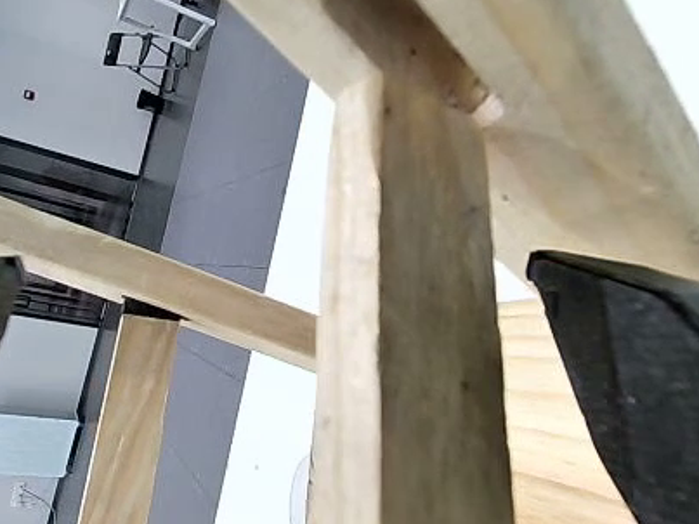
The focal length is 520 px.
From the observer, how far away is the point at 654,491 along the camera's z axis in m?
0.077

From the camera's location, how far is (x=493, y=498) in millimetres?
73

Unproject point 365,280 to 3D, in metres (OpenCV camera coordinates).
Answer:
(0.002, 0.002, 0.068)

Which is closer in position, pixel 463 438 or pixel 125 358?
pixel 463 438

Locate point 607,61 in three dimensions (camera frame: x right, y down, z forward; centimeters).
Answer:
(3.4, -2.6, 7.2)

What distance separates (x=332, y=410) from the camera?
69 millimetres

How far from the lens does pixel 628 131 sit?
79mm

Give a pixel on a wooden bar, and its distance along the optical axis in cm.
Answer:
(403, 394), 6.6 cm

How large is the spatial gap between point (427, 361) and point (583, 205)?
5.1 centimetres

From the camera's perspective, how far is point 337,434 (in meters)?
0.067

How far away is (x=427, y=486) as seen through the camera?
2.61 inches

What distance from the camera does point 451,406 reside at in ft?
0.234

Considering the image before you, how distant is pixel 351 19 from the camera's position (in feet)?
0.232

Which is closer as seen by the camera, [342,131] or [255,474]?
[342,131]

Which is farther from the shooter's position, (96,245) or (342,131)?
(96,245)

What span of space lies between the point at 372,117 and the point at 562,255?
0.050m
